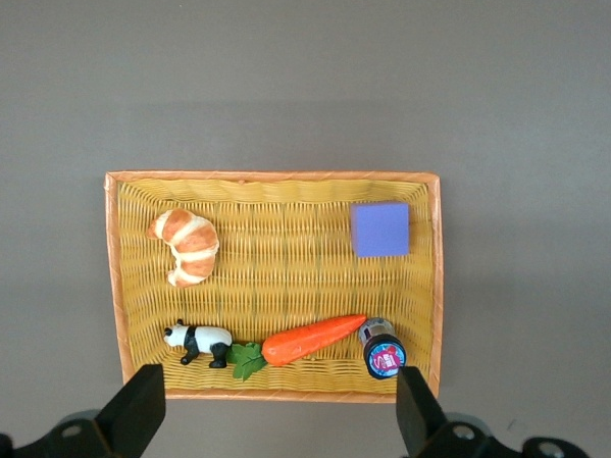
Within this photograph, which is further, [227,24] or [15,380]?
[15,380]

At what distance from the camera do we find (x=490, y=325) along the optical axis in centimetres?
54.1

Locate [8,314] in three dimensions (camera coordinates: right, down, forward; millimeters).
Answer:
(-418, 121, 548)

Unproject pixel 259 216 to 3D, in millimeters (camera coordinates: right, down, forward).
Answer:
(-61, -16, 525)

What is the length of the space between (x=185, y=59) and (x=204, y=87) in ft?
0.139

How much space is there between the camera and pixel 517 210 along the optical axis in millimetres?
527

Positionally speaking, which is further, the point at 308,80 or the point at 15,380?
the point at 15,380

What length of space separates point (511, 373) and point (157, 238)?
517 mm

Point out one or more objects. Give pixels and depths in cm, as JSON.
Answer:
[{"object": "wide orange tray", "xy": [270, 176], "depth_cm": 46.3}]

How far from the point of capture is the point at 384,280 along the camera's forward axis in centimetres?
52.7

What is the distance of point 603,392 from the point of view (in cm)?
54.7

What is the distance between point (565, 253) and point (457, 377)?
225 millimetres

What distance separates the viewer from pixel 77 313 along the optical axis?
54.7cm

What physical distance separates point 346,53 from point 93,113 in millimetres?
341

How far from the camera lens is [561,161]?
1.706 ft

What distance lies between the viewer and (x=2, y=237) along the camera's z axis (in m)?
0.538

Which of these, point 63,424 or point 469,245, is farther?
point 469,245

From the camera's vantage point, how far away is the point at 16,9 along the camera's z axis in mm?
512
